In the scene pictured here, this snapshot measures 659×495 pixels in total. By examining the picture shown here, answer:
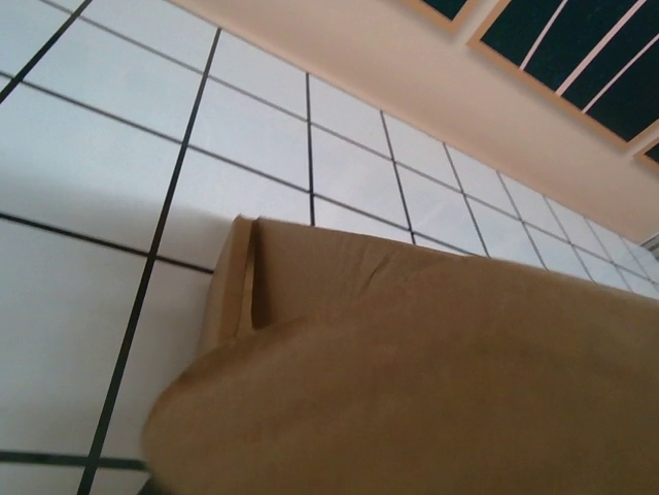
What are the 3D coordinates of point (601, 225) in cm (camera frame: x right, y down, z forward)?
(46.0, -4.1, 67.6)

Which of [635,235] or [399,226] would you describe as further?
[635,235]

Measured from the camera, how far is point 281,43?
18.00 inches

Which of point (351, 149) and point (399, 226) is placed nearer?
point (399, 226)

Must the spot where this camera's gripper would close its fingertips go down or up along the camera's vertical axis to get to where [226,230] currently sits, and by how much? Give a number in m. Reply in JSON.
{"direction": "up", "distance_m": 0.046}

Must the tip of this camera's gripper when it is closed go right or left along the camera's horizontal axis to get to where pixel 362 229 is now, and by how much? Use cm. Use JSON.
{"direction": "right", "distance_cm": 2.7}

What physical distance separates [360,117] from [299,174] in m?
0.16

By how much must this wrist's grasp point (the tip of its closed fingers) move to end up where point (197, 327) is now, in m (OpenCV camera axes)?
(-0.067, 0.005, 0.112)

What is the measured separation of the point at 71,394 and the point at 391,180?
0.32 meters

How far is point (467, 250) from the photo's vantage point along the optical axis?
39.2 cm

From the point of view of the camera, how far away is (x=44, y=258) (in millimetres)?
187

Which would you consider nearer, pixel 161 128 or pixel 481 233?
pixel 161 128

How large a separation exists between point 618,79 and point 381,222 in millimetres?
421

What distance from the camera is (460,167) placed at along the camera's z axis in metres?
0.51

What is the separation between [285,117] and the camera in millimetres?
370

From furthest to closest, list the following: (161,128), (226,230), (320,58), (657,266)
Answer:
(657,266) > (320,58) > (161,128) > (226,230)

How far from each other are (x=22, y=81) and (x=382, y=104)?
37.2 centimetres

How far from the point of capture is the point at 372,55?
476mm

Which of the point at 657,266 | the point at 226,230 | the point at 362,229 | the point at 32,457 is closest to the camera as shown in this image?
the point at 32,457

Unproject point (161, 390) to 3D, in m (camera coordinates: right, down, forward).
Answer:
(-0.074, 0.062, 0.179)

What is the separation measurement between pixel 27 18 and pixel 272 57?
0.22m

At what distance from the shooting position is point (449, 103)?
529 millimetres

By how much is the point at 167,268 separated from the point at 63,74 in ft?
0.52

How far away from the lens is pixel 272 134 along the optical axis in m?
0.34

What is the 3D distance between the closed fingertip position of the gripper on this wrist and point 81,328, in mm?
138

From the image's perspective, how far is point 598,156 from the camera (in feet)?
2.00

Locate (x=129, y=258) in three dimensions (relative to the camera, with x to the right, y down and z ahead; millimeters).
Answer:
(-102, 4, 209)
